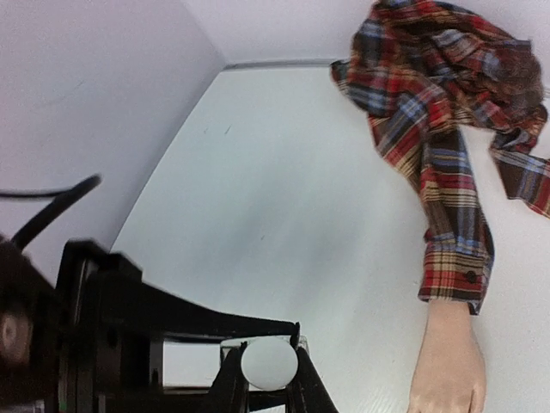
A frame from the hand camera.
For pixel (119, 204) versus pixel (382, 126), closer to the camera is pixel (382, 126).
Of pixel (100, 23) and pixel (384, 249), the more distant from the viewpoint is pixel (100, 23).
The segment joining pixel (26, 212) and pixel (119, 204) has a length of 215 millimetres.
